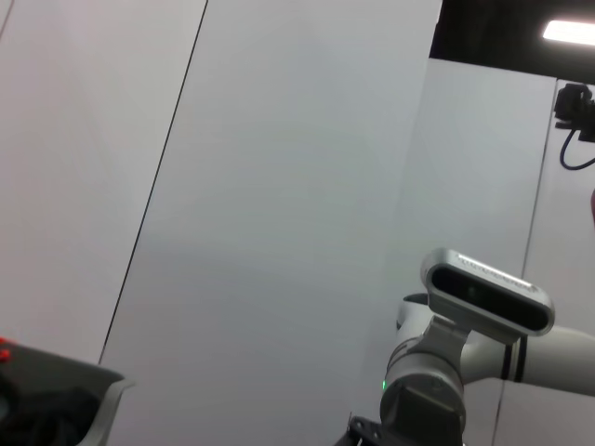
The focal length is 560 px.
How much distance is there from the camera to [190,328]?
0.891 m

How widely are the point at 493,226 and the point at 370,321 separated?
0.682m

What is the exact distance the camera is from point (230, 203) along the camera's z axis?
923mm

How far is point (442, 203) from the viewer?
144.0cm

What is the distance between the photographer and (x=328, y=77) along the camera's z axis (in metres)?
0.955

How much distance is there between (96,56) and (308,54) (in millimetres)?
371

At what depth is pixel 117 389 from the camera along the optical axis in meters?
0.400

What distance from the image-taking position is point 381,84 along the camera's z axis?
3.090ft

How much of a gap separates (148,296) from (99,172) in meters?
0.221

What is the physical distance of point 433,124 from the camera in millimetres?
1499

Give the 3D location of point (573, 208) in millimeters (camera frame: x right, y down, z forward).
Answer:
(689, -42, 1398)

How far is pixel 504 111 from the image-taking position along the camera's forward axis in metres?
1.485

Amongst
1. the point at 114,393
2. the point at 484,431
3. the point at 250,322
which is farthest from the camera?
the point at 484,431

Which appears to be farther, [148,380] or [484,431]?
[484,431]

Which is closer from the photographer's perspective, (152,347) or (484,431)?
(152,347)

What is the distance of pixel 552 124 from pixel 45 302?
4.168ft

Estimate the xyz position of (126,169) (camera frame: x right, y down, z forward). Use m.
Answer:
(-0.251, -0.086, 0.869)

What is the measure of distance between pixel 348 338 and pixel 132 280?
0.356 meters

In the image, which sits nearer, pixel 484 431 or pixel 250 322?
pixel 250 322

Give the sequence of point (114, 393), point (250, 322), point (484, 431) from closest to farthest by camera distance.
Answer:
point (114, 393), point (250, 322), point (484, 431)

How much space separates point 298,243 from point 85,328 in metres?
0.344

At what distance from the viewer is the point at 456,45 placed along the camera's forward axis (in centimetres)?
433.3

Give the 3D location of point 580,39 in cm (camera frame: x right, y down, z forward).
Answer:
(181.0, -116.9, 357.7)
